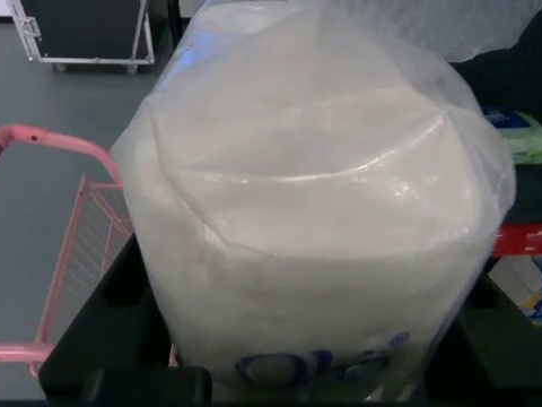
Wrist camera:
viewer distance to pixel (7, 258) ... 1.48 m
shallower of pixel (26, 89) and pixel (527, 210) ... pixel (527, 210)
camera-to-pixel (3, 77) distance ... 2.35 m
